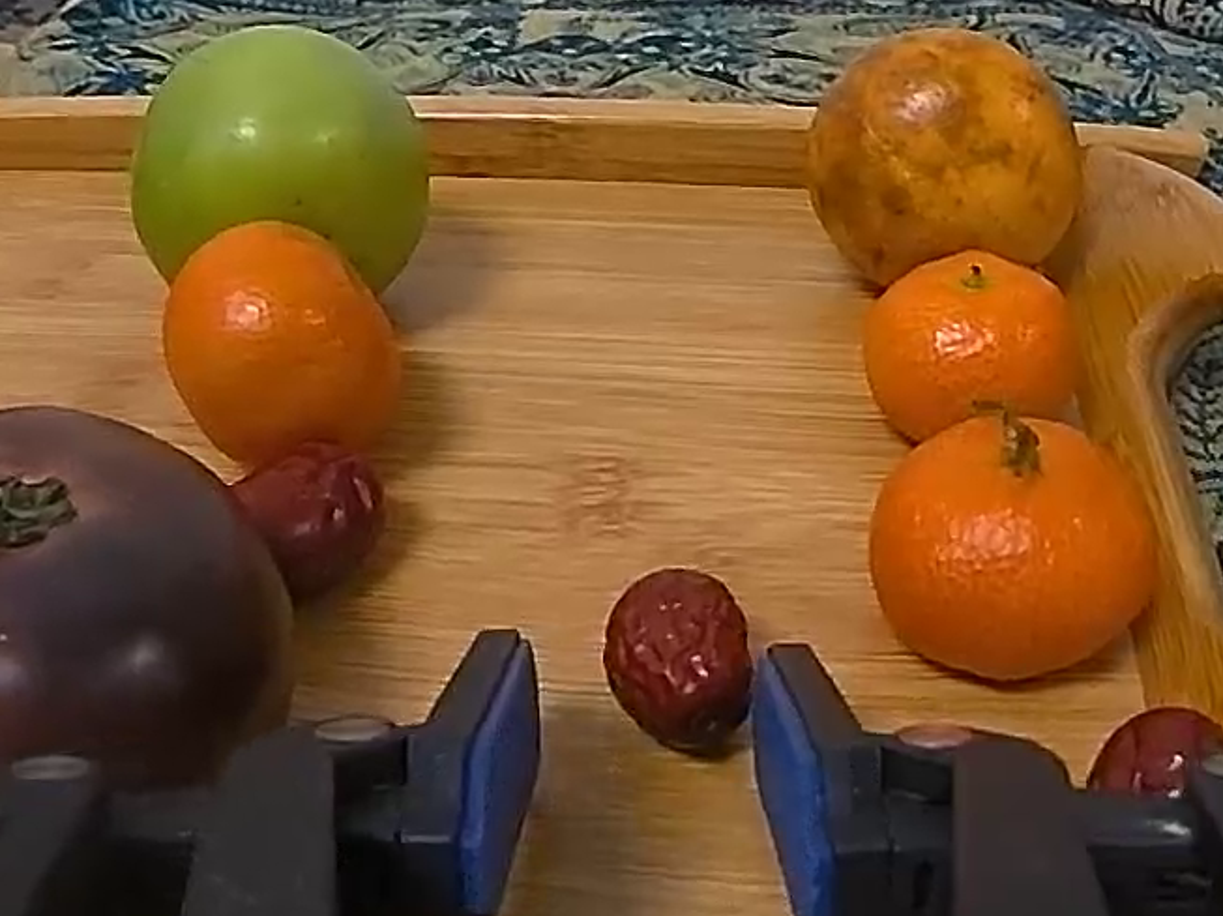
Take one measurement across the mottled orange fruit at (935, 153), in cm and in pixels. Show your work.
Real size ≈ 5.3 cm
Endpoints: (806, 172), (1075, 134)
Size in the image = √((1075 - 806)² + (172 - 134)²) = 272 px
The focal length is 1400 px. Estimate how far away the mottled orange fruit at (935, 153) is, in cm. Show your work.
Depth = focal length × real size / size in the image = 1400 × 5.3 / 272 = 27.3 cm
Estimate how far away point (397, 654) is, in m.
0.20
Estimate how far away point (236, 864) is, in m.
0.08
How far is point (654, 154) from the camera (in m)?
0.33
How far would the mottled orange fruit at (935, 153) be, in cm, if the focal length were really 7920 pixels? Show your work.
Depth = focal length × real size / size in the image = 7920 × 5.3 / 272 = 154.3 cm
